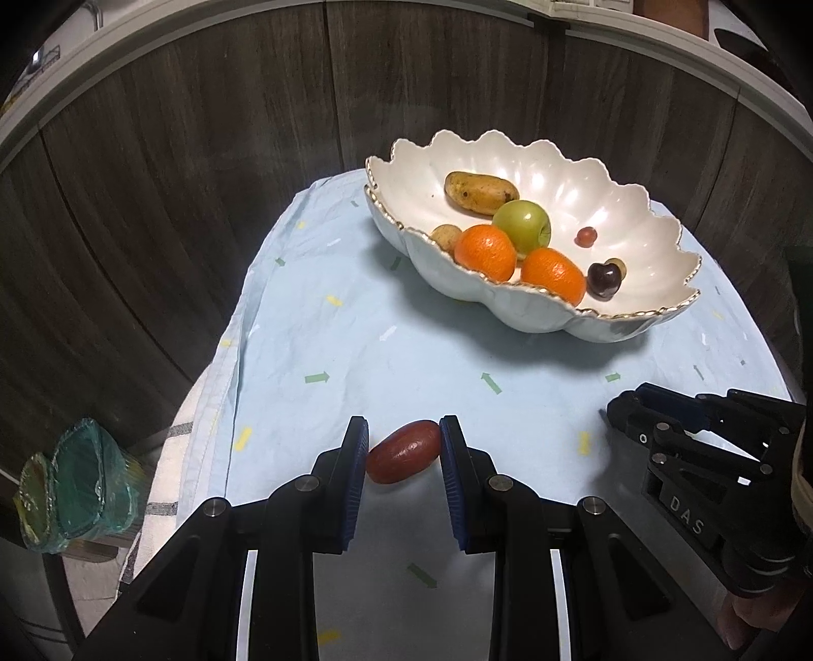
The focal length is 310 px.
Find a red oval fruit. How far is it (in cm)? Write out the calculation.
Pixel: (403, 451)
Opposite edges: (392, 432), (417, 474)
Size in pixels = √((417 - 392)² + (474 - 432)²) = 49 px
Physical size ≈ 1.8 cm
Distance from the camera = focal length × physical size / size in pixels = 310 × 1.8 / 49 = 11.4 cm
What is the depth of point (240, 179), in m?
0.33
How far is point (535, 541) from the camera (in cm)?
5.3
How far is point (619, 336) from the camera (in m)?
0.14
